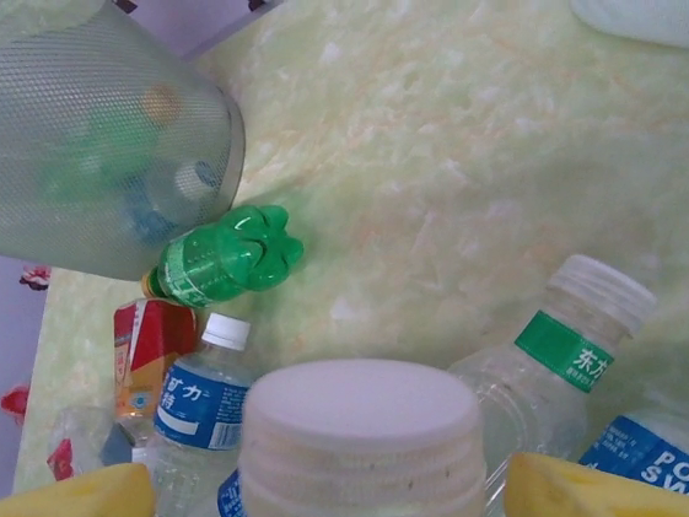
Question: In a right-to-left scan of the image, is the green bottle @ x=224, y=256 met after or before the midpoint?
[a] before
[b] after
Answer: b

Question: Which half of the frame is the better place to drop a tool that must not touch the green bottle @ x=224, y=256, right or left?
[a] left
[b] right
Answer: b

